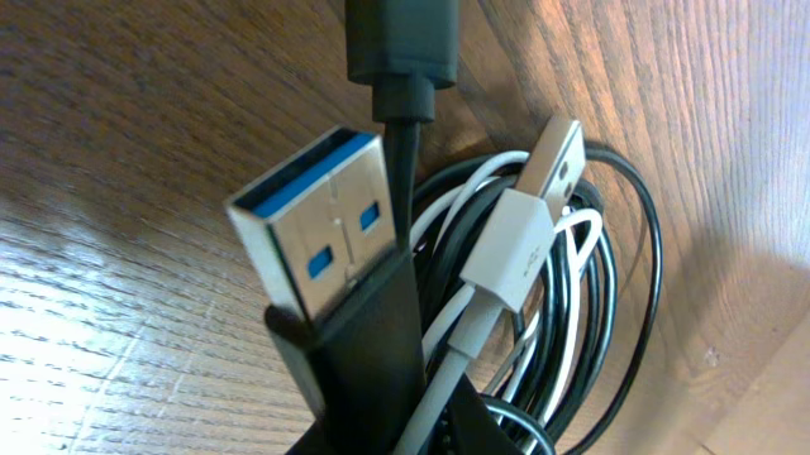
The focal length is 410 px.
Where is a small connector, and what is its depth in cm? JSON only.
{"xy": [310, 214], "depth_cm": 4.6}
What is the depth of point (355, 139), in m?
0.05
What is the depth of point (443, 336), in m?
0.09
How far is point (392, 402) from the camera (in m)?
0.07
